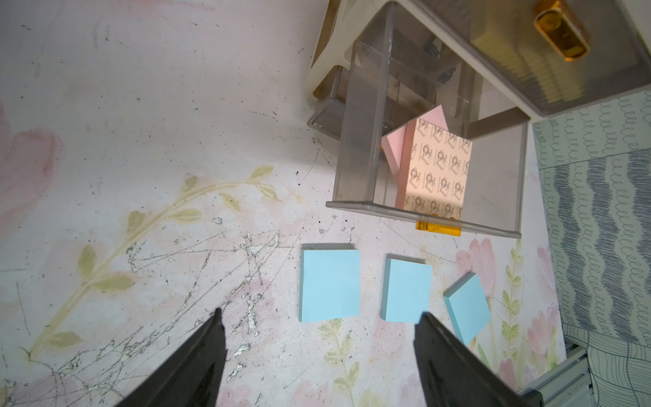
How far must you still advance to be level with the blue sticky note at <329, 267>, in mm? A rough figure will do. Leave out the unit. -> 150
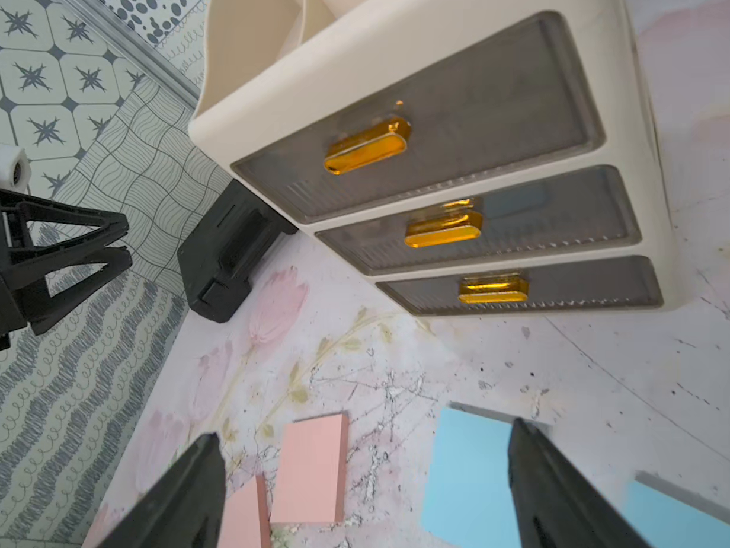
How far must you still advance to be level with the bottom drawer at <615, 282>, in mm? A rough figure will do. Leave out the unit. -> 138
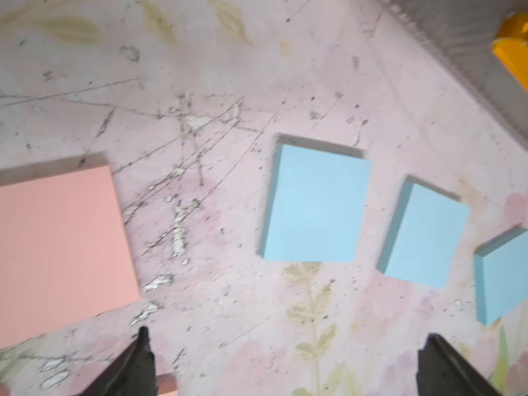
How far must you still advance to be level with the pink sticky note at <32, 240>, in mm? A rough figure will do. Leave out the unit. -> 74
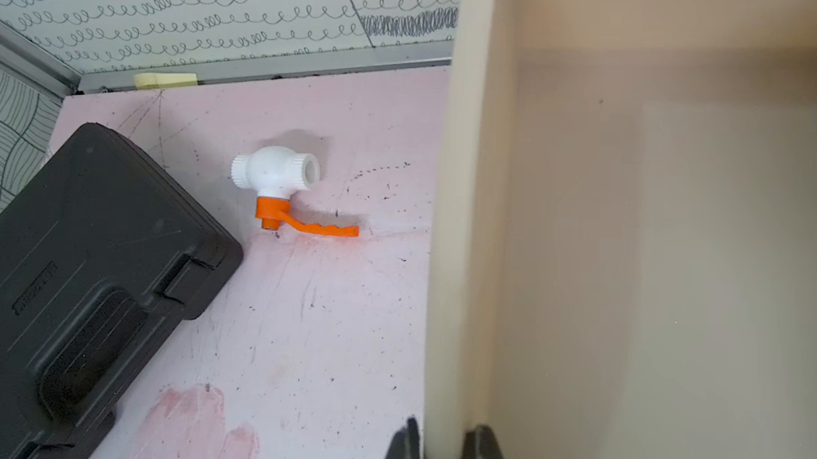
How far must you still advance to be level with the black case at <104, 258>, in mm? A rough figure will do. Leave out the unit. -> 232
